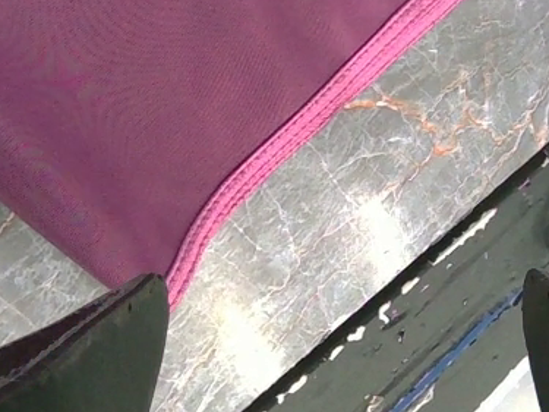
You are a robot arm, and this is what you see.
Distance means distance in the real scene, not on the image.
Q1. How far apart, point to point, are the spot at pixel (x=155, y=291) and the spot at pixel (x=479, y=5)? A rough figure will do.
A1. 18cm

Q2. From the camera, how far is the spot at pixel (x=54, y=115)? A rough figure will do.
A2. 17cm

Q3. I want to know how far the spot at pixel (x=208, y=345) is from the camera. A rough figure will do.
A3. 23cm

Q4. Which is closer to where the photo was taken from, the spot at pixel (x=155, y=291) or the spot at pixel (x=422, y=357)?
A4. the spot at pixel (x=155, y=291)

